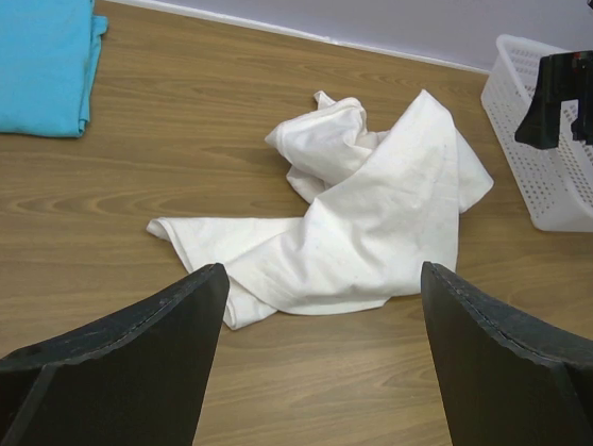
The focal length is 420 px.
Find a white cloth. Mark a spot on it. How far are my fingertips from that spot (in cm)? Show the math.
Where the fingertips would meet: at (323, 271), depth ≈ 14.9 cm
White cloth: at (387, 194), depth ≈ 43.4 cm
Forward = object depth - fingertip depth = 43.4 - 14.9 = 28.5 cm
Right of the fingertips ≈ 5.5 cm
Down from the fingertips ≈ -5.0 cm
Total distance = sqrt(forward^2 + right^2 + down^2) = sqrt(28.5^2 + 5.5^2 + (-5.0)^2) = 29.5 cm
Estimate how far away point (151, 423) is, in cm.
9.1
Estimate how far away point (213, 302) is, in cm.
13.6
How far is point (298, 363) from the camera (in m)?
0.400
